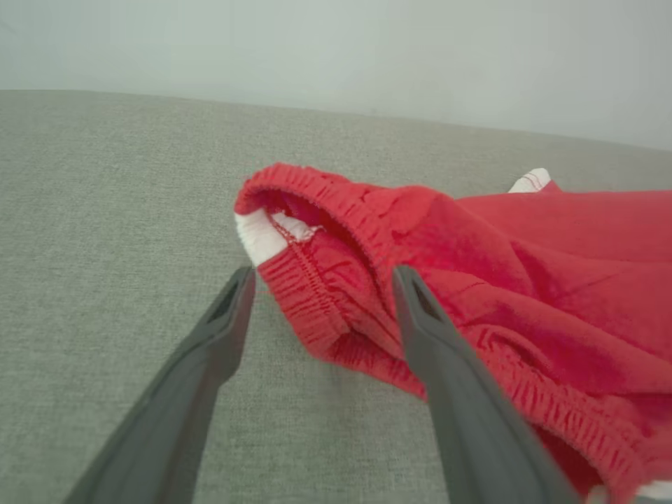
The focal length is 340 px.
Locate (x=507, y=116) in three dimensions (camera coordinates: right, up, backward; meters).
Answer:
(0.249, 0.197, -0.504)

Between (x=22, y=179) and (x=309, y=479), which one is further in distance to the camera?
(x=22, y=179)

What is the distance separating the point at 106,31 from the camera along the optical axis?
37.9 cm

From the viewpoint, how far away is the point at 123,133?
0.821ft

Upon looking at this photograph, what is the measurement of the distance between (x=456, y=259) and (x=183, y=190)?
17.0cm

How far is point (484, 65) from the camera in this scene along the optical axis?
0.449 meters

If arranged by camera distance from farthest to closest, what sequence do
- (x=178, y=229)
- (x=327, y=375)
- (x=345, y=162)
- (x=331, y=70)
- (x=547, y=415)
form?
1. (x=331, y=70)
2. (x=345, y=162)
3. (x=178, y=229)
4. (x=327, y=375)
5. (x=547, y=415)

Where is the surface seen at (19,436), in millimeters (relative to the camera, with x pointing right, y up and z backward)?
(-126, -73, -120)

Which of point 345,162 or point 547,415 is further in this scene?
point 345,162

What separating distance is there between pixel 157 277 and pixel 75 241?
55 millimetres

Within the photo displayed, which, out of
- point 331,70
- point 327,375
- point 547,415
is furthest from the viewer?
point 331,70

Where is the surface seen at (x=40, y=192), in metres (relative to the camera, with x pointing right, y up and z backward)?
(-0.183, 0.038, -0.198)

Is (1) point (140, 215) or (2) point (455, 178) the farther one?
(2) point (455, 178)

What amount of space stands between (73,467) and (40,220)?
0.140 metres

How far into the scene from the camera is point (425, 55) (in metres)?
0.435

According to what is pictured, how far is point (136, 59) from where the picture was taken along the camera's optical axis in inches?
15.91

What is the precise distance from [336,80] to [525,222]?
1.123ft

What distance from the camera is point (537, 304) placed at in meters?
0.147

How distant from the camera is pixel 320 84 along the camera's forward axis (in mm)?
449

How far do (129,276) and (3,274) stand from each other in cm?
6.4

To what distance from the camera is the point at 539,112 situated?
502mm

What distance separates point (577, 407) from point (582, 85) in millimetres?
520

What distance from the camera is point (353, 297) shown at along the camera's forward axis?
0.129 m
